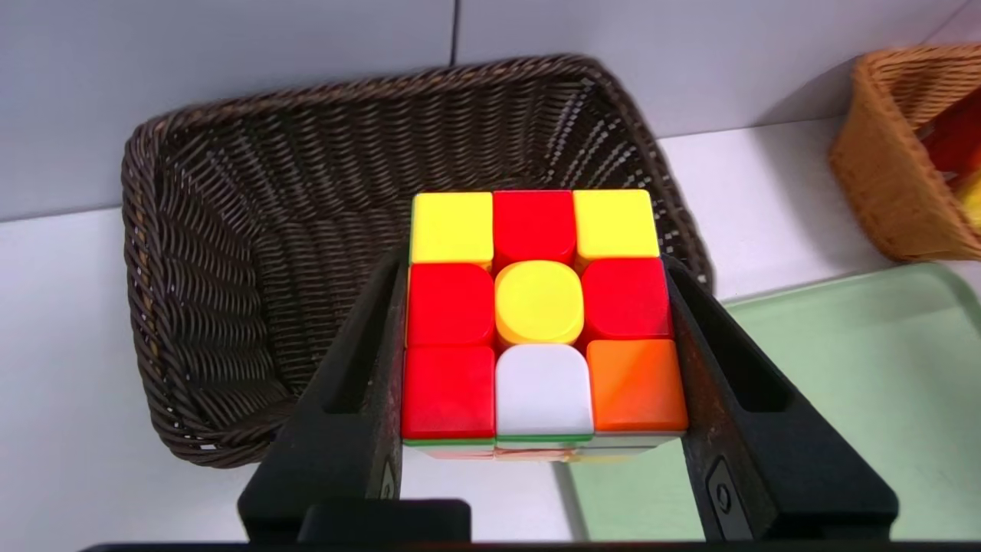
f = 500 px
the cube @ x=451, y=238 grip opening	20 mm
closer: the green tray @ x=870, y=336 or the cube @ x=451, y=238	the cube
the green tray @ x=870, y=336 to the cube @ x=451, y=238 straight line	420 mm
